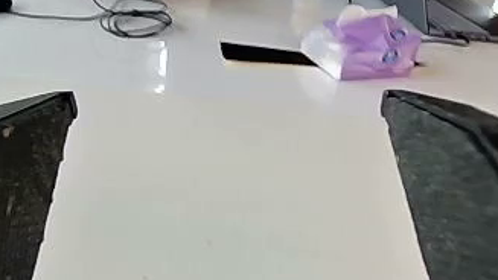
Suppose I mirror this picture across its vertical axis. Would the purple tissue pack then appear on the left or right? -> left
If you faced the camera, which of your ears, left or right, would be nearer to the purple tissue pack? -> left
